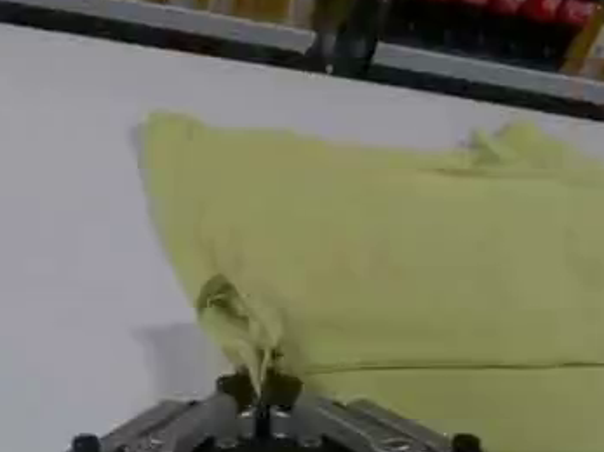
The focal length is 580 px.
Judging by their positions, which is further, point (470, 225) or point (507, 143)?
point (507, 143)

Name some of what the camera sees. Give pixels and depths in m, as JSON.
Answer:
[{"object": "T-shirt", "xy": [483, 247], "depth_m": 0.388}]

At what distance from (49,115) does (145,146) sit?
3.00 inches

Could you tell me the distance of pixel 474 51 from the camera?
1204 mm

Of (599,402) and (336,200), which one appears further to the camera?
(336,200)

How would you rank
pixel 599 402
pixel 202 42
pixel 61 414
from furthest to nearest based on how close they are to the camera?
pixel 202 42 > pixel 599 402 > pixel 61 414

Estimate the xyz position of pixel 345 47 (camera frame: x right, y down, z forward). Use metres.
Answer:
(0.073, -0.314, 1.043)

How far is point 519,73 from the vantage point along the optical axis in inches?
47.70

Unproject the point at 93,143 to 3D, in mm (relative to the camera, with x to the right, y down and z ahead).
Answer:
(-139, -55, 370)

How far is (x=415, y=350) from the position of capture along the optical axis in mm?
263

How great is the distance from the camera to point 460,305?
1.079 feet

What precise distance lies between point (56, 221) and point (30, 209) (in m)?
0.02

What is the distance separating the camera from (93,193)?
31.9 cm

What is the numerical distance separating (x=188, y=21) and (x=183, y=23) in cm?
1.0

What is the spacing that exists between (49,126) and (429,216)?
26.5cm

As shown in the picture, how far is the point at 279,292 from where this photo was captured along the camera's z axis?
0.27 metres

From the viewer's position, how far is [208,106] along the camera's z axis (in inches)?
18.68

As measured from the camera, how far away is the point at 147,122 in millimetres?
415
